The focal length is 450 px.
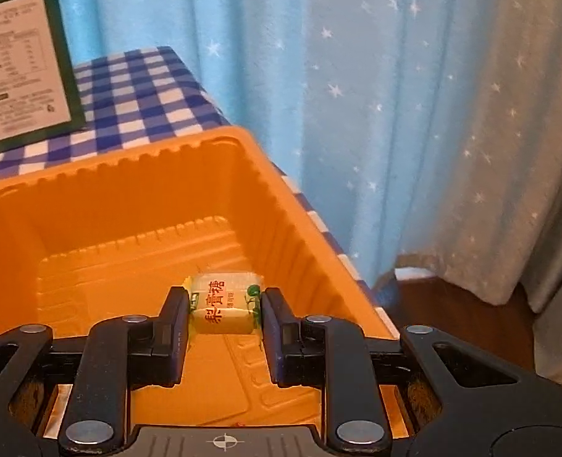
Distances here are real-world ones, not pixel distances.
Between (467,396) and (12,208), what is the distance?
329mm

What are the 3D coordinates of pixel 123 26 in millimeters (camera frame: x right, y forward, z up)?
(-249, 667, 324)

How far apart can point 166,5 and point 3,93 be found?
14.00 inches

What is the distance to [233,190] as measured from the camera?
350 millimetres

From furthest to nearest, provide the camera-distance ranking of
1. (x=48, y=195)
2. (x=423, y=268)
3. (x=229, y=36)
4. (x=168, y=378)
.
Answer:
(x=423, y=268) > (x=229, y=36) > (x=48, y=195) > (x=168, y=378)

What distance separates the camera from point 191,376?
26.2cm

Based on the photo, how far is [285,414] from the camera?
9.61 inches

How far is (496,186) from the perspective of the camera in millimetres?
1046

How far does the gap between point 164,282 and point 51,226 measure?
0.10 m

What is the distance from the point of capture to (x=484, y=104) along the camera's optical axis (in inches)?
36.95

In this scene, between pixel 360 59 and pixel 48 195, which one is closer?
pixel 48 195

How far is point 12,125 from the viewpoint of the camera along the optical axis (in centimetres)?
43.5

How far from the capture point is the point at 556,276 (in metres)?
1.08

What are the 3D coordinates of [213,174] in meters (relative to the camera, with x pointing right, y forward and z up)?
(-0.052, 0.353, 0.041)

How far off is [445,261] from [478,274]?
0.341ft

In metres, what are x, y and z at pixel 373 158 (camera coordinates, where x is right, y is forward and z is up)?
(0.184, 0.899, 0.135)

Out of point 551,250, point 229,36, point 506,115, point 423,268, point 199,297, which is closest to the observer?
point 199,297

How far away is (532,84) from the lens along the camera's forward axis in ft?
2.82

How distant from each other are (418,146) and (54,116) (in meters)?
0.74

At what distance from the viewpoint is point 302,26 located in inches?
29.46

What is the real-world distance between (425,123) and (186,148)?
0.70 m

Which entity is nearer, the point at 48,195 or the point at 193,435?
the point at 193,435

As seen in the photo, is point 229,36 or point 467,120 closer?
point 229,36
